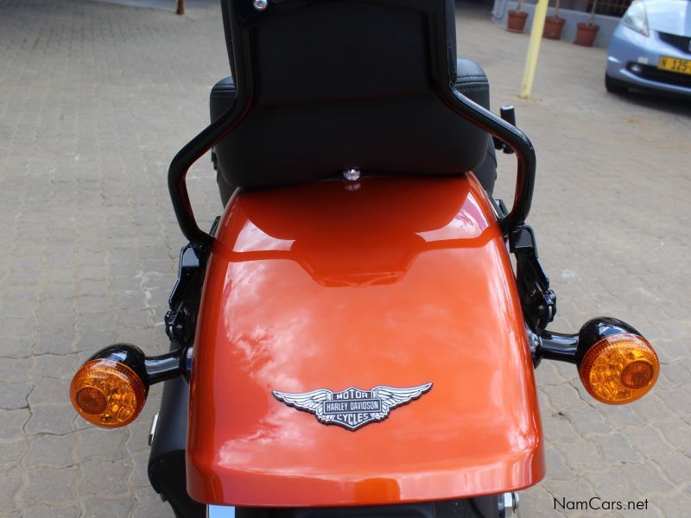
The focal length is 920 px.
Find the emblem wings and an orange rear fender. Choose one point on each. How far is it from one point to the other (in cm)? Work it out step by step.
Emblem wings: at (326, 394), depth ≈ 61.8 cm
Orange rear fender: at (361, 337), depth ≈ 64.5 cm
Offset in the image plane ≈ 4.4 cm
Depth offset = 64.5 - 61.8 = 2.7 cm
Total distance = sqrt(offset in the image plane^2 + depth offset^2) = sqrt(4.4^2 + 2.7^2) = 5.2 cm
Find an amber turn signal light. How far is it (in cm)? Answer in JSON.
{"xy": [619, 369], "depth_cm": 65.7}
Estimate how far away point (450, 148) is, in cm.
74.9
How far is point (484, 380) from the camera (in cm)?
63.3
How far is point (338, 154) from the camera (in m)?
0.73
